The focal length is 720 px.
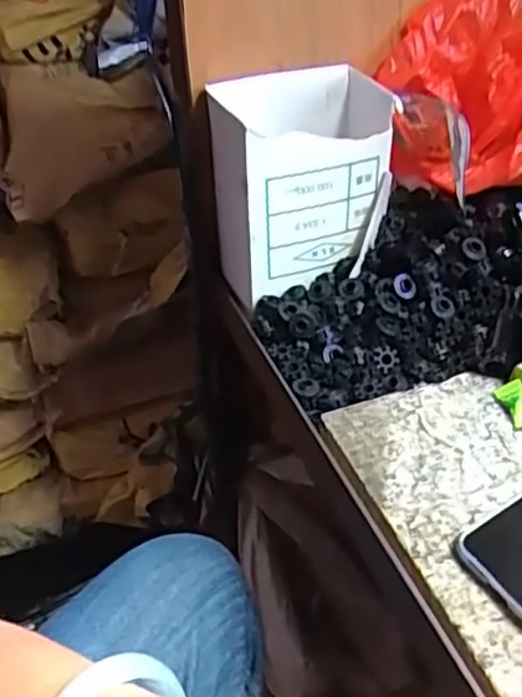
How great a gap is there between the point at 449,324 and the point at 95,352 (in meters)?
0.74

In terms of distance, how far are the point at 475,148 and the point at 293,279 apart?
0.18 metres

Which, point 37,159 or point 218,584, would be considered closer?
point 218,584

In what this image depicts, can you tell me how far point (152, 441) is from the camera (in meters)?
1.30

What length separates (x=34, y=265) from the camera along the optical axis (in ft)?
3.39

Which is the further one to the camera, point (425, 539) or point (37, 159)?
point (37, 159)

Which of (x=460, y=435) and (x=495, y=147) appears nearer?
(x=460, y=435)

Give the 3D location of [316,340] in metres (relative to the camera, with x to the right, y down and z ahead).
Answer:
(0.040, -0.006, 0.522)

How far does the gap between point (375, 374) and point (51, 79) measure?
0.70 m

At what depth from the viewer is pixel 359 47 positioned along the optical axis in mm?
591

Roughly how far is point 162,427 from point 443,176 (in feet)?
2.79

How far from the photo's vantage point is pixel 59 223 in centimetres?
104.5

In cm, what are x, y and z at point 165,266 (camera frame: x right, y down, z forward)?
(-14.3, -12.2, 111.0)

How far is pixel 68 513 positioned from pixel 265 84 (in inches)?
39.07

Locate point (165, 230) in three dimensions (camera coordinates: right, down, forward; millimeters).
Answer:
(-140, -173, 1094)

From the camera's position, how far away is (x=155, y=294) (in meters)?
1.11

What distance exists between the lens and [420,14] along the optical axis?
566 millimetres

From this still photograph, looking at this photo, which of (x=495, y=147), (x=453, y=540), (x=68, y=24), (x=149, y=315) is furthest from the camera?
(x=149, y=315)

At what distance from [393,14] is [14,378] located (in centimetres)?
79.1

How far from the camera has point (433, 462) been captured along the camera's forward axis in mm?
425

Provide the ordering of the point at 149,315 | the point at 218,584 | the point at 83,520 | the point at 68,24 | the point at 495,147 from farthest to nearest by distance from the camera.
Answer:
the point at 83,520 → the point at 149,315 → the point at 68,24 → the point at 495,147 → the point at 218,584

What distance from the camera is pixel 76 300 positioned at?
110.0 centimetres

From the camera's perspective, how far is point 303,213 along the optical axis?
542 mm
